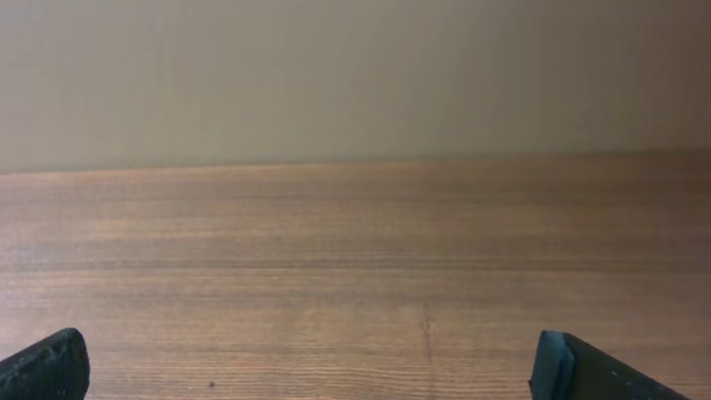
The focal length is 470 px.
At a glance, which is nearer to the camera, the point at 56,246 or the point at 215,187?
the point at 56,246

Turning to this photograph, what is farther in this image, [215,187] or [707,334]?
[215,187]

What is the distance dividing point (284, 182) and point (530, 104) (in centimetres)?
32.8

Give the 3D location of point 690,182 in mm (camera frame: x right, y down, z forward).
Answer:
(383, -21, 563)

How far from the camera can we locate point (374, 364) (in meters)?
0.33

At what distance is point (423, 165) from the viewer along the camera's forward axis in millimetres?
618

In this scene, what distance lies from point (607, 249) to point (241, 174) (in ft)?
1.37

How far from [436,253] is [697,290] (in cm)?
20.6

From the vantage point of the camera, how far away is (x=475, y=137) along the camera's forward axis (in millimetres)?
631

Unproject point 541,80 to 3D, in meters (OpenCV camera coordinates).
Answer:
(0.231, -0.150, 0.596)

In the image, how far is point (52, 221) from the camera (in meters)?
0.50

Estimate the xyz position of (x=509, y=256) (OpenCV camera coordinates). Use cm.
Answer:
(14.0, 5.1, 44.0)

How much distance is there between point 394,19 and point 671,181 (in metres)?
0.37

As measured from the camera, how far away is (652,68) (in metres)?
0.60

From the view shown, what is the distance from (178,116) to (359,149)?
0.24 metres

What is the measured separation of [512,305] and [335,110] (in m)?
0.33

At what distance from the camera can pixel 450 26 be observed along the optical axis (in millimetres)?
559

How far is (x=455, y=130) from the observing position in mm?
625

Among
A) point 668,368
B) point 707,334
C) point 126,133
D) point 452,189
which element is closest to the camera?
point 668,368

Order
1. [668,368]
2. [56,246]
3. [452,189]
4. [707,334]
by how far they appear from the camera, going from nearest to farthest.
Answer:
[668,368], [707,334], [56,246], [452,189]

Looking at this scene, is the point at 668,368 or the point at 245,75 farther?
the point at 245,75

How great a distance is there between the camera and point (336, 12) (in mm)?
544

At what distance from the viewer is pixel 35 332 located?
0.35 m
